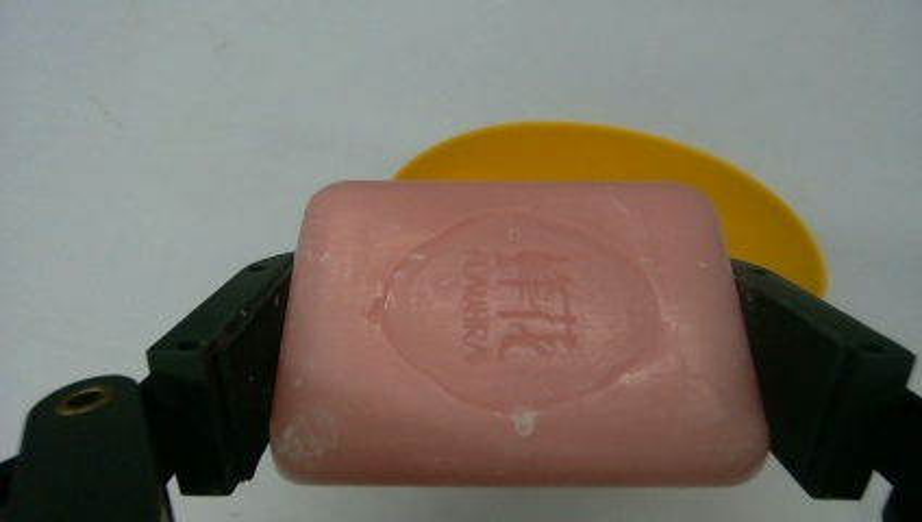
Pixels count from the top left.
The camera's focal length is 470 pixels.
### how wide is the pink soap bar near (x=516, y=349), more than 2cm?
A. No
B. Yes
B.

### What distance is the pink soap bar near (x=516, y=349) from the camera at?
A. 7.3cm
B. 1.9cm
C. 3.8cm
A.

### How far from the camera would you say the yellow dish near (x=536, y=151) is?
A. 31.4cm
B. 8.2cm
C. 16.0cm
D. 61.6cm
C.

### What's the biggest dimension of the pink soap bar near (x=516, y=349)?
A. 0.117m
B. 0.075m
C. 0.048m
B.

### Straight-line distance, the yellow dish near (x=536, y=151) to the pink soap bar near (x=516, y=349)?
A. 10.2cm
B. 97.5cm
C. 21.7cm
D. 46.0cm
A.

